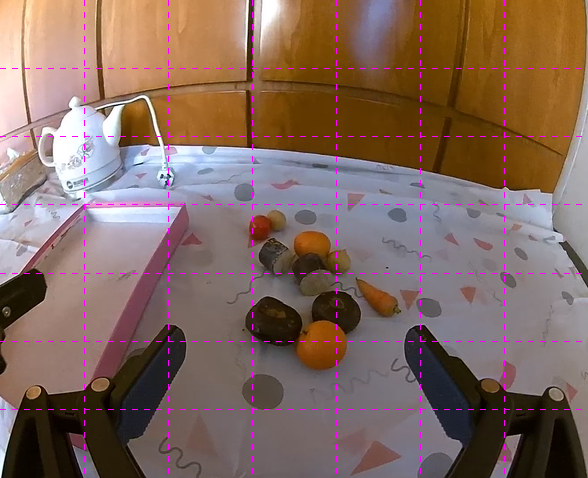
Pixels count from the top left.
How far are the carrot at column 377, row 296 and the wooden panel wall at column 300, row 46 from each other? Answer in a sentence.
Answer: As the crow flies, the carrot at column 377, row 296 to the wooden panel wall at column 300, row 46 is 42.9 cm.
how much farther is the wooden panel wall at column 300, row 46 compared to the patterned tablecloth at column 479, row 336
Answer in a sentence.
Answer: The distance from the camera to the wooden panel wall at column 300, row 46 exceeds that to the patterned tablecloth at column 479, row 336 by 17.7 cm.
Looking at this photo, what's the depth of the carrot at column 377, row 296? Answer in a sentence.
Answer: The range from the camera to the carrot at column 377, row 296 is 25.0 cm.
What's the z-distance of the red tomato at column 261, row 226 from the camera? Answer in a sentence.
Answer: The picture puts the red tomato at column 261, row 226 at a depth of 32.2 cm.
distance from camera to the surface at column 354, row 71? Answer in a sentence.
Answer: From the viewpoint of this photo, the surface at column 354, row 71 is 41.6 cm away.
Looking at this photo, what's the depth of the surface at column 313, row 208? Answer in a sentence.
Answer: The camera is separated from the surface at column 313, row 208 by 39.0 cm.
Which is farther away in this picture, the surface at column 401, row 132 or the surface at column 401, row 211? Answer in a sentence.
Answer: Ranking the surface at column 401, row 132 and the surface at column 401, row 211 by depth, the farther comes out as the surface at column 401, row 132.
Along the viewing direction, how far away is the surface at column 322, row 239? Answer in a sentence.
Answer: The picture puts the surface at column 322, row 239 at a depth of 29.4 cm.
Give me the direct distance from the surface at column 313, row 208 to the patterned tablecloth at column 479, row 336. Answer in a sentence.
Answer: The 3D distance between the surface at column 313, row 208 and the patterned tablecloth at column 479, row 336 comes to 27.4 cm.
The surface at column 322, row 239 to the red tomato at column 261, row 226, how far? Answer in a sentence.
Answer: The real-world distance between the surface at column 322, row 239 and the red tomato at column 261, row 226 is approximately 7.7 cm.
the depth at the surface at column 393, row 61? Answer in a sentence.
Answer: From the lens, the surface at column 393, row 61 is about 39.3 cm away.
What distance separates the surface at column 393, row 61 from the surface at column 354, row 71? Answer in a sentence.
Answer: The distance separating the surface at column 393, row 61 and the surface at column 354, row 71 is roughly 7.6 cm.
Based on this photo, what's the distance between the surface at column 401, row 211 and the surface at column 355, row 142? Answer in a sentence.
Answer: The surface at column 401, row 211 and the surface at column 355, row 142 are 18.7 cm apart.
